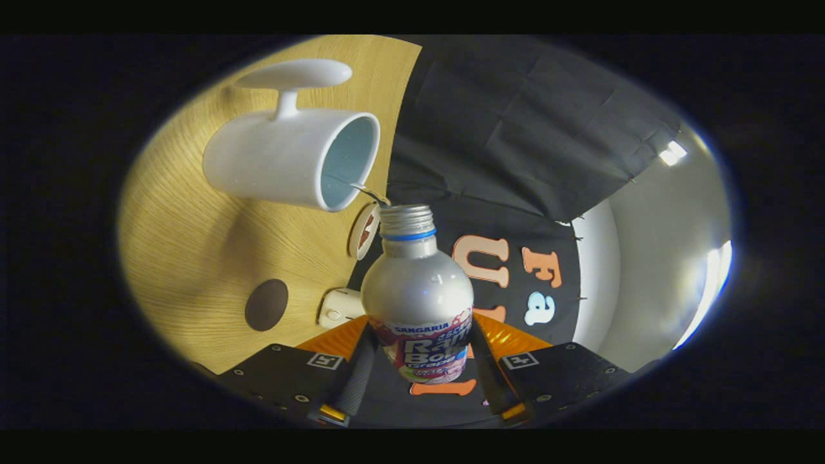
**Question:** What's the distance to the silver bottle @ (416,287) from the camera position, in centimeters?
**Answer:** About 9.5 cm.

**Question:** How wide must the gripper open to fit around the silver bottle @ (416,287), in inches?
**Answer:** Probably around 2.3 in.

